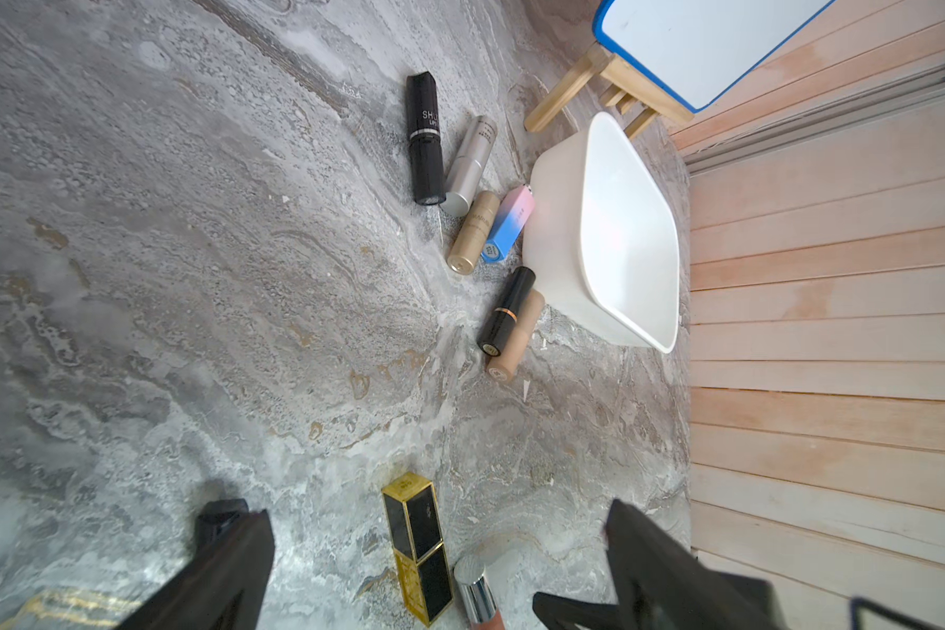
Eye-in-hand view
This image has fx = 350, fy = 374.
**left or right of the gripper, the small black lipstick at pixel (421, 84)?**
Going by the photo, left.

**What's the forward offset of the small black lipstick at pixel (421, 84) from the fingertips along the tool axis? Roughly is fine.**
It's 8 inches.

